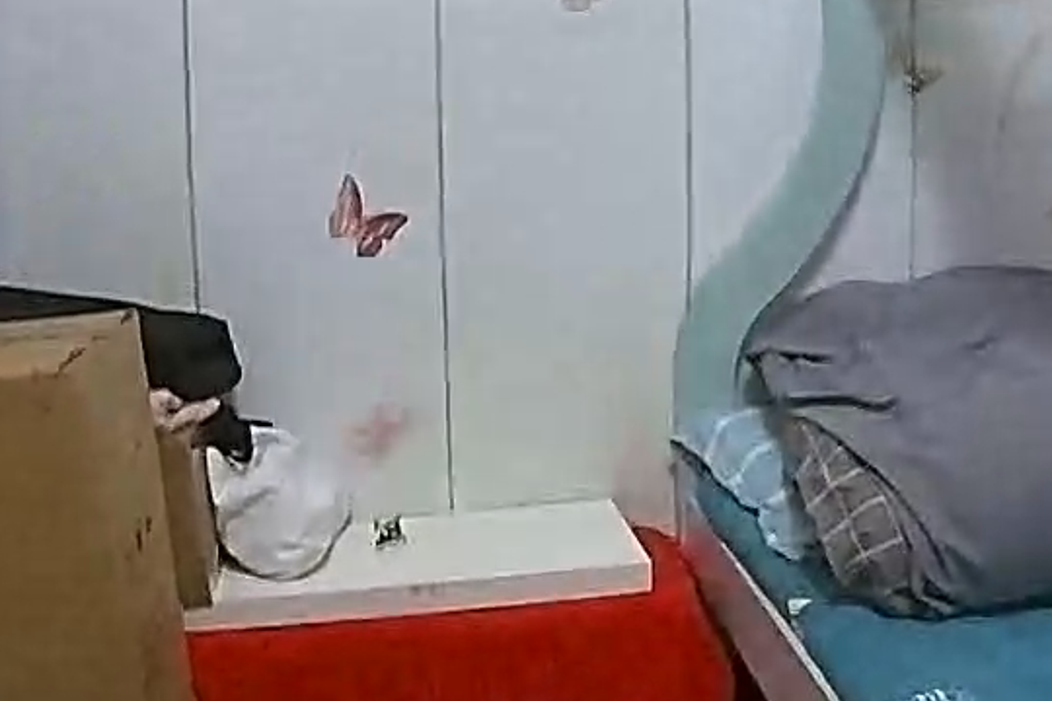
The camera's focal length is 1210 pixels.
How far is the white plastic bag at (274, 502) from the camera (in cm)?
177.5
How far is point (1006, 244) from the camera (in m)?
1.986
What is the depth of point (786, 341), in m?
1.834
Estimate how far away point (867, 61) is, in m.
1.878
